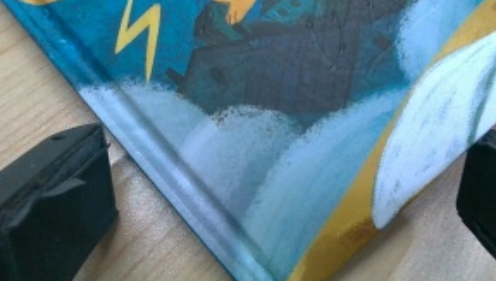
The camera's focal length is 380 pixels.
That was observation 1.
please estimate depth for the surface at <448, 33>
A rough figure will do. 84 mm
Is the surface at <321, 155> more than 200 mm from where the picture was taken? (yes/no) No
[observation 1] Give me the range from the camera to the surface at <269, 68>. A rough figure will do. 91 mm
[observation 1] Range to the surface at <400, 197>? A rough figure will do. 83 mm
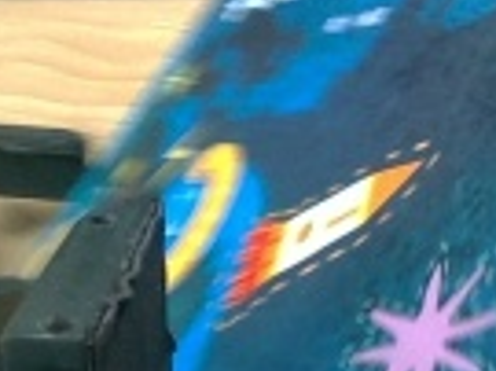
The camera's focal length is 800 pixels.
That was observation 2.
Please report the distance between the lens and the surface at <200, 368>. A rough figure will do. 135 mm
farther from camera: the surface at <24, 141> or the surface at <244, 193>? The surface at <24, 141>
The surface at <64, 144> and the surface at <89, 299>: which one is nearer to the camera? The surface at <89, 299>
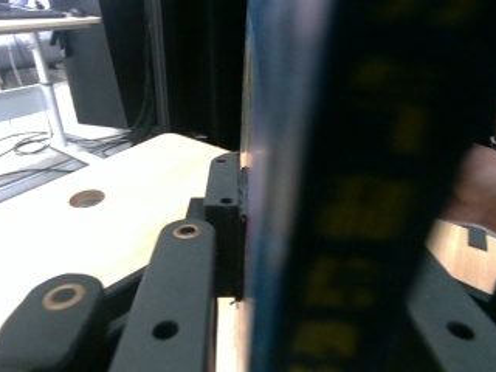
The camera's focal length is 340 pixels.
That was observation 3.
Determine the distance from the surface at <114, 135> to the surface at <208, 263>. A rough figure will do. 2269 mm
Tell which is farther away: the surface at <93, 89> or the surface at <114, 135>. The surface at <114, 135>
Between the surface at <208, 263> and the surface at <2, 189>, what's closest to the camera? The surface at <208, 263>
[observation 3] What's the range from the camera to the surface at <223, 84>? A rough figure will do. 1538 mm
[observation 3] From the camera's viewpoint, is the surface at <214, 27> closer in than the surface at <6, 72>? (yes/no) Yes
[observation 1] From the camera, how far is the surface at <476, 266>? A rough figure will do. 101 mm
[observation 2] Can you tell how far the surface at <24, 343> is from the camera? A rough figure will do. 70 mm
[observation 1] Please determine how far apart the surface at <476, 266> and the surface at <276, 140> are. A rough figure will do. 68 mm
